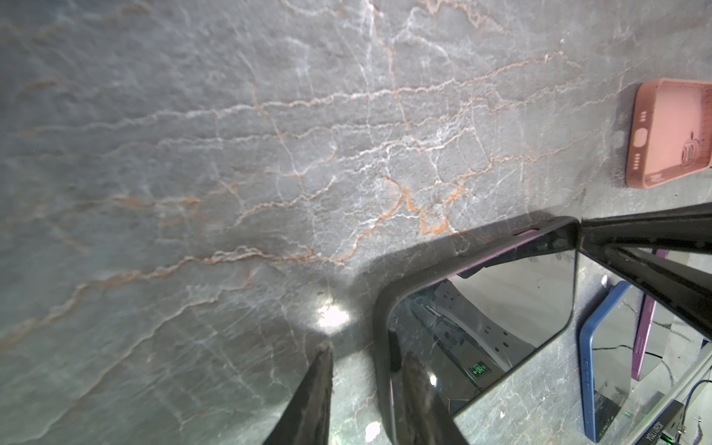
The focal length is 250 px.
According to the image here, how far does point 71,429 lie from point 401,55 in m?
0.147

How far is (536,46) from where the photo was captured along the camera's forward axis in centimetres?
12.6

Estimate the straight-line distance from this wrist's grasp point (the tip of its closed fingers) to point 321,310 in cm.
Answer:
2.4

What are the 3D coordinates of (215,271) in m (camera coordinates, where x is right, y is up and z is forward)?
(-0.046, -0.015, 0.076)

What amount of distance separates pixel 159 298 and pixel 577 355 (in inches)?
11.12

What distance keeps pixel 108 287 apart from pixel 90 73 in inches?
1.95

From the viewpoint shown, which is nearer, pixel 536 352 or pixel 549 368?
pixel 536 352

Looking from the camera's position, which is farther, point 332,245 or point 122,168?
point 332,245

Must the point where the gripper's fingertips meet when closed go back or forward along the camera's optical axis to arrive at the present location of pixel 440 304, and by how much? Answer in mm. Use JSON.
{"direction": "forward", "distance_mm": 19}

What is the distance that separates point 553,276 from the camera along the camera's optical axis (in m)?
0.163

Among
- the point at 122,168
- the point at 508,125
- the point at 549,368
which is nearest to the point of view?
the point at 122,168

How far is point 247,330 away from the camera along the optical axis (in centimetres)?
8.3

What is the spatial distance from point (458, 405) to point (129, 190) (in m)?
0.160

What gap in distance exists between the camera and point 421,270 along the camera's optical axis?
114 millimetres

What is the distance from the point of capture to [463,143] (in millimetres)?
114

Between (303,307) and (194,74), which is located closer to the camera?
(194,74)

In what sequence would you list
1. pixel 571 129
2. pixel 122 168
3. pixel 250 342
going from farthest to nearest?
pixel 571 129
pixel 250 342
pixel 122 168

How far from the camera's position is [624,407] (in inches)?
11.16

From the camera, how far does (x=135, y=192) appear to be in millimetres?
65

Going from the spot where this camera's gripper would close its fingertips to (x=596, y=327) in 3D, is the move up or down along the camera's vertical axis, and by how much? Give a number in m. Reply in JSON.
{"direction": "down", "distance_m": 0.025}

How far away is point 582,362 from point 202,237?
280 millimetres

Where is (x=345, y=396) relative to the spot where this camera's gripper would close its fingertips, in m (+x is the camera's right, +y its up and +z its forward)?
(-0.007, -0.020, 0.012)

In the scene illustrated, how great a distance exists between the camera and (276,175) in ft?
0.263

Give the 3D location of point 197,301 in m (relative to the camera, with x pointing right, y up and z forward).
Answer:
(-0.051, -0.023, 0.076)

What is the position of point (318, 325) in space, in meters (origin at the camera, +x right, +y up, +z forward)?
(-0.017, -0.038, 0.095)

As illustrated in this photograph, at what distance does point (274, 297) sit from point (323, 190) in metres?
0.039

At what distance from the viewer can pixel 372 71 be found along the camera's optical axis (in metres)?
0.089
